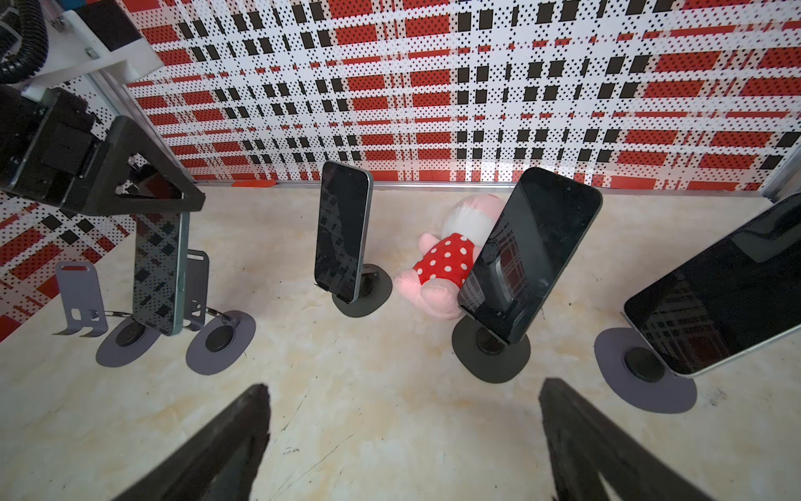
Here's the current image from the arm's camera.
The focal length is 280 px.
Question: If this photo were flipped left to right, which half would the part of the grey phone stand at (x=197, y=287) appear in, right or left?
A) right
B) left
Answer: A

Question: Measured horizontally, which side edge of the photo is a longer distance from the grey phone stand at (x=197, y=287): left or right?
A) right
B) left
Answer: A

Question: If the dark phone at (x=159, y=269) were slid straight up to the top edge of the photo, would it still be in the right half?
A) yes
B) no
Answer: B

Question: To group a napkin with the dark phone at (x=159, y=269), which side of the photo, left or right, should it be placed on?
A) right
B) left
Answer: B

